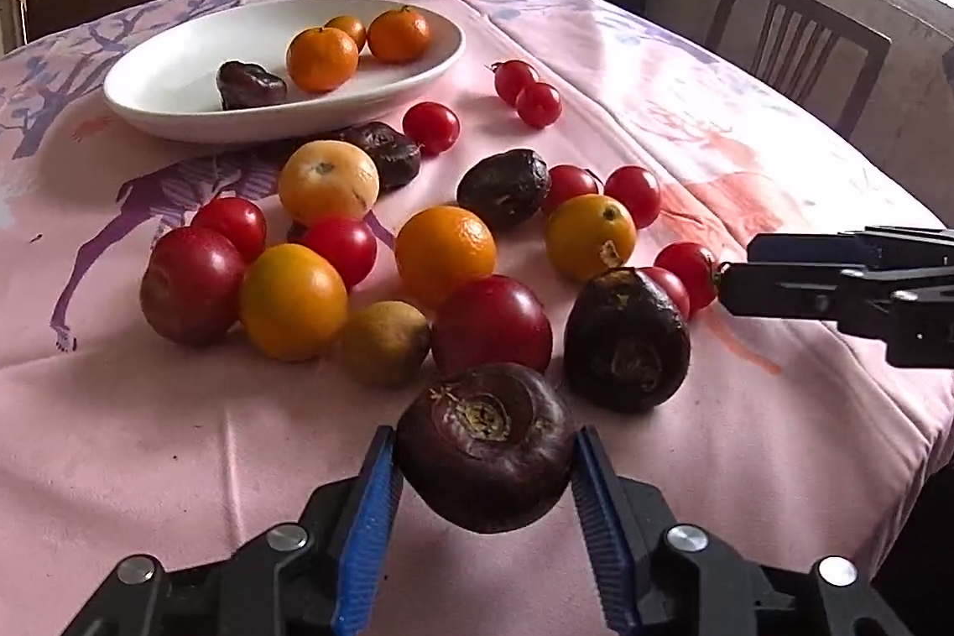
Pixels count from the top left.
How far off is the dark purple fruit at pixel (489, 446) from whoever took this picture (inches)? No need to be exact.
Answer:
4 in
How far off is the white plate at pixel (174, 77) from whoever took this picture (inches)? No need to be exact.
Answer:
12 in
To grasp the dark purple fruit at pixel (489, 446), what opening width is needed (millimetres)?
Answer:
39 mm
